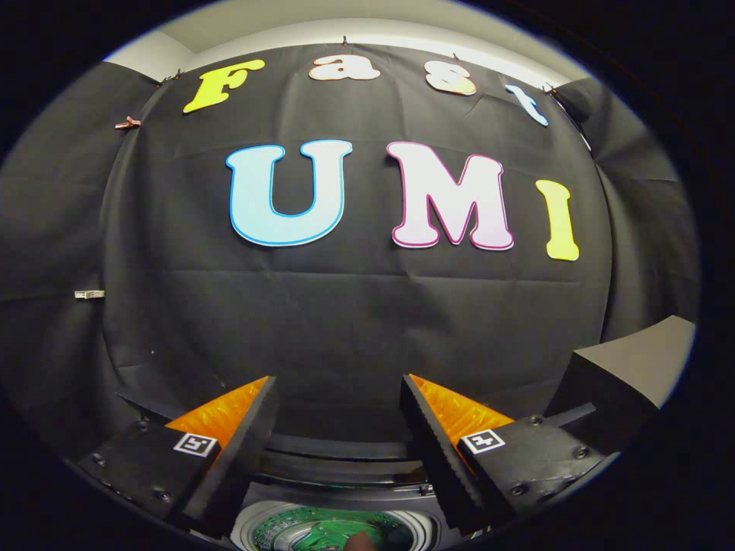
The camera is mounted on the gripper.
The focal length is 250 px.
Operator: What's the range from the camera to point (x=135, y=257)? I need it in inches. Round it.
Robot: ~20 inches
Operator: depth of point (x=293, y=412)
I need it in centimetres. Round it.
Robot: ~55 centimetres
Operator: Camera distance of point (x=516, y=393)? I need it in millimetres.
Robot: ~614 millimetres
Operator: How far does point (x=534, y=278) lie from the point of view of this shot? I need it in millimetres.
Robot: ~610 millimetres
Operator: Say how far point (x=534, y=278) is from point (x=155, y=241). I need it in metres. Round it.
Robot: ~1.08 metres
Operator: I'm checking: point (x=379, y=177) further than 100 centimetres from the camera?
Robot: no
